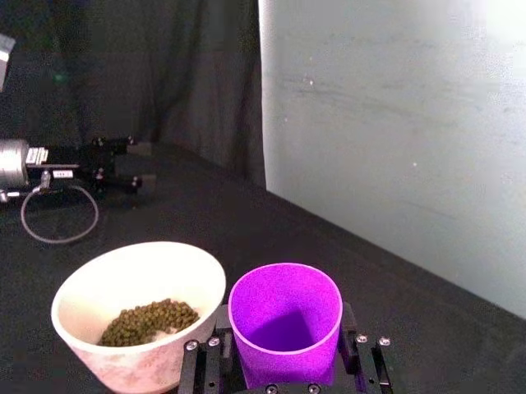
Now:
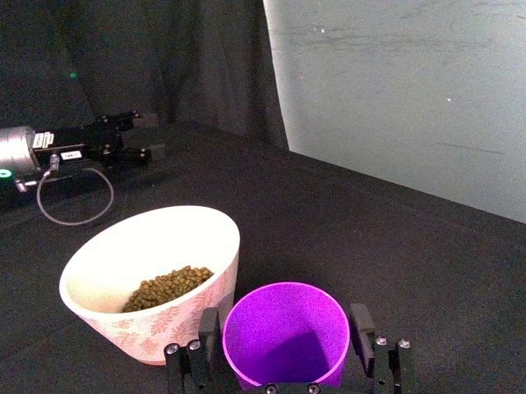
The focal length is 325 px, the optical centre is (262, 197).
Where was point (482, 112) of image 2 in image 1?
[442, 180]
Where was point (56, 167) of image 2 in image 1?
[47, 185]
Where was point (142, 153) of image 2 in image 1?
[134, 181]
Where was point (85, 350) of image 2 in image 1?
[57, 375]
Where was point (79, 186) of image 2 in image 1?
[57, 198]
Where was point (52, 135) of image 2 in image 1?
[46, 152]
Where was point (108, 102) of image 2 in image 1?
[95, 114]
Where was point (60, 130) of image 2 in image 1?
[54, 148]
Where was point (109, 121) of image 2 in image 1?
[104, 145]
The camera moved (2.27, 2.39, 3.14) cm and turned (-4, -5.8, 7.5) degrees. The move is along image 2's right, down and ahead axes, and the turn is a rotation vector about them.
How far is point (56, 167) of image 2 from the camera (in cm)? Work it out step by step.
Same point in image 1: (47, 185)
Lens distortion: small
With the camera's turn undone = (47, 185) rotated by (4, 5.8, -7.5) degrees = (90, 188)
Shift in x = 90 − 56 = 34 px
Pixels from centre = 90 − 262 = -172 px
Depth = (focal length × move right − pixels from centre × move ahead) / shift = (325 × 2.27 − (-172) × 3.14) / 34 = (737.75 − (-540.08)) / 34 = 1277.83 / 34 = 37.6 cm
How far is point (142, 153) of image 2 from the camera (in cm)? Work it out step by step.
Same point in image 1: (134, 181)
Lens distortion: small
With the camera's turn undone = (134, 181) rotated by (4, 5.8, -7.5) degrees = (168, 173)
Shift in x = 168 − 142 = 26 px
Pixels from centre = 168 − 262 = -94 px
Depth = (focal length × move right − pixels from centre × move ahead) / shift = (325 × 2.27 − (-94) × 3.14) / 26 = (737.75 − (-295.16)) / 26 = 1032.91 / 26 = 39.7 cm
